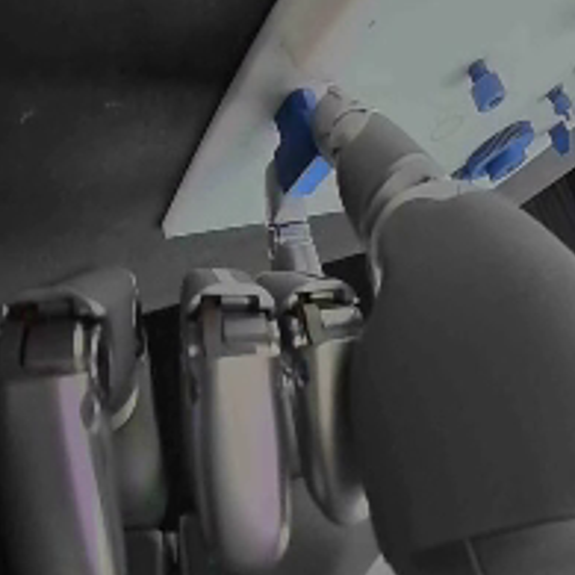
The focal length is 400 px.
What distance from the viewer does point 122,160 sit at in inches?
5.61

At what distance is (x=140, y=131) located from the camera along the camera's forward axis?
13.3 cm

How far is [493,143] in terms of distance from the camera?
0.257 meters

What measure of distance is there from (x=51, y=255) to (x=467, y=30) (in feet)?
0.625

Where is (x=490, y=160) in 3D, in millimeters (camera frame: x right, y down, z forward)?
(153, -77, 267)

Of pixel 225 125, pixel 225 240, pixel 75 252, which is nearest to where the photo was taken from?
pixel 225 125

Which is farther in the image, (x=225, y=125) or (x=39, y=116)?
(x=225, y=125)

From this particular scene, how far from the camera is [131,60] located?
105 mm

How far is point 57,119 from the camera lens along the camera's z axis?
0.111 meters

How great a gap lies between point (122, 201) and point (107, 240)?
0.028 metres

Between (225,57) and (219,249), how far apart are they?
0.141 metres

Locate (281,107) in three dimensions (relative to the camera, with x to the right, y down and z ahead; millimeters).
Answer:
(-3, -50, 135)

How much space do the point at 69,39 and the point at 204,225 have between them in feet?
0.382

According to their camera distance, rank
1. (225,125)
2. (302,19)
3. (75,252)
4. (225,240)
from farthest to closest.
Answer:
(225,240) → (75,252) → (225,125) → (302,19)

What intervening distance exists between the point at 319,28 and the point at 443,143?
16.0 centimetres

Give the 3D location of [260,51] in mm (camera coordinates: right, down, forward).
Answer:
(-10, -57, 113)

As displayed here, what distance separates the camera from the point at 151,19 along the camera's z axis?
9.6cm

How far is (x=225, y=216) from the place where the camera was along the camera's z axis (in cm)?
20.2

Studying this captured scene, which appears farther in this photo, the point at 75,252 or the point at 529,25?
the point at 75,252

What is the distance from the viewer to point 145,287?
0.256 m

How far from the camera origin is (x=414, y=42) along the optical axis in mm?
107

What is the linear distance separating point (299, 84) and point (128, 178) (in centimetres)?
7.5

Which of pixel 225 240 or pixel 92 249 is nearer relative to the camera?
pixel 92 249
